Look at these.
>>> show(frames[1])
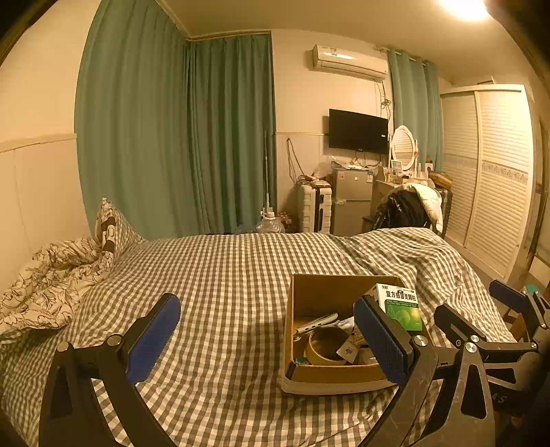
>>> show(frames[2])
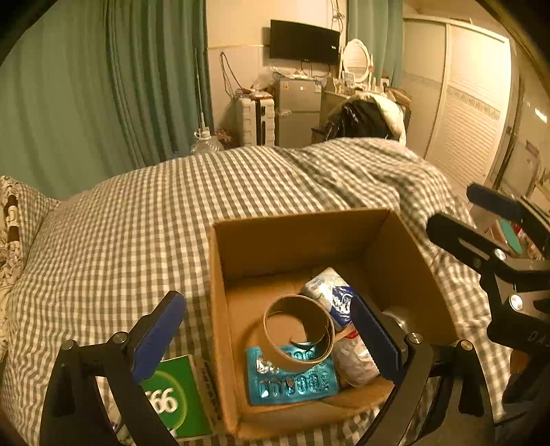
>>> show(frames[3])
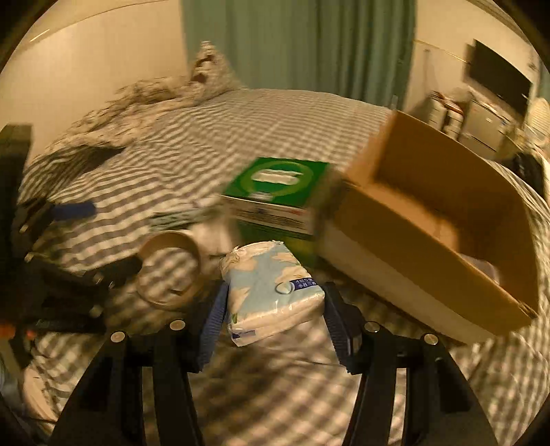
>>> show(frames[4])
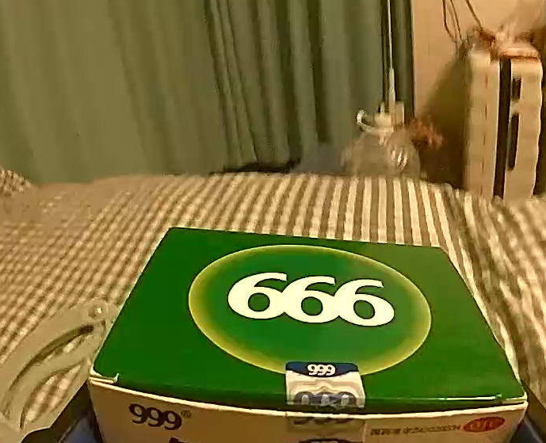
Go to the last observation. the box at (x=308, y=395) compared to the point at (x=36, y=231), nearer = The box at (x=308, y=395)
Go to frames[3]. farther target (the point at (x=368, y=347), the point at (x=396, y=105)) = The point at (x=396, y=105)
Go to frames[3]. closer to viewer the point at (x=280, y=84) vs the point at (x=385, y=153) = The point at (x=385, y=153)
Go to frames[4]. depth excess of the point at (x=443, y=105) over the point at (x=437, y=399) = 76.4 inches
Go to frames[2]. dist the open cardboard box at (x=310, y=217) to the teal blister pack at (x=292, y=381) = 7.1 inches
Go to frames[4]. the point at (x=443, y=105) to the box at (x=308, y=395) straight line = 84.5 inches
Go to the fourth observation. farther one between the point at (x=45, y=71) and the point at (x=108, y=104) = The point at (x=108, y=104)
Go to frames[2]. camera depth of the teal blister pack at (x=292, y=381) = 7.3 inches
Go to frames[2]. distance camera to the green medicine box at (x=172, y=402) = 4.8 inches
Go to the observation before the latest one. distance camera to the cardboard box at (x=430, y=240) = 3.9 inches
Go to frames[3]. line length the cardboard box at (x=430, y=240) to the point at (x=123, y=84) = 33.0 inches
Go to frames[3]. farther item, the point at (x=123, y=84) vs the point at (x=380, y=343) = The point at (x=123, y=84)
